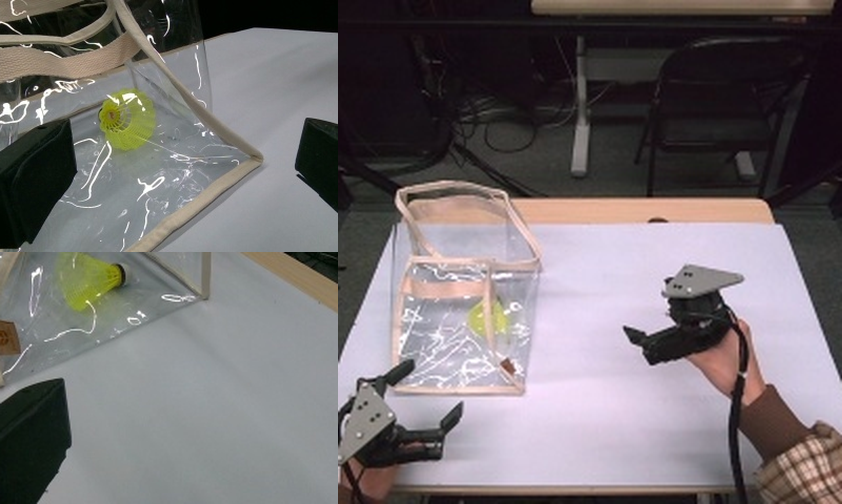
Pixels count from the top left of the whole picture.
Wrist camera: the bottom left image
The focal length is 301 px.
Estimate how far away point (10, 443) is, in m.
0.060
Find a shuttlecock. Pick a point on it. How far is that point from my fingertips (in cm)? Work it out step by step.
Where the fingertips would meet: pixel (212, 388), depth: about 11.2 cm
Shuttlecock: pixel (90, 277), depth: about 32.4 cm
Ahead = object depth - fingertip depth = 32.4 - 11.2 = 21.2 cm
Right of the fingertips: about -11.5 cm
Down from the fingertips: about -10.8 cm
Straight-line distance = sqrt(ahead^2 + right^2 + down^2) = sqrt(21.2^2 + (-11.5)^2 + (-10.8)^2) = 26.4 cm
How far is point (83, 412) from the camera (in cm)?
25.5
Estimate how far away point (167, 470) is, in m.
0.230
